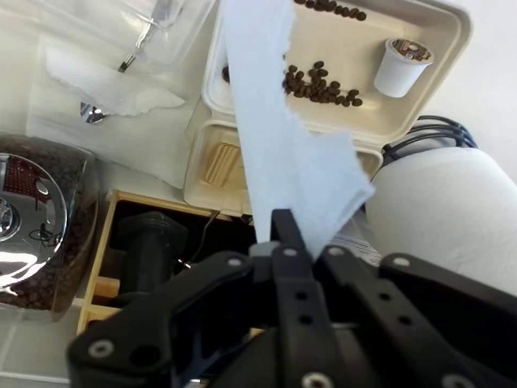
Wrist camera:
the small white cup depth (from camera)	40.4 centimetres.
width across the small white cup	4.1 centimetres.
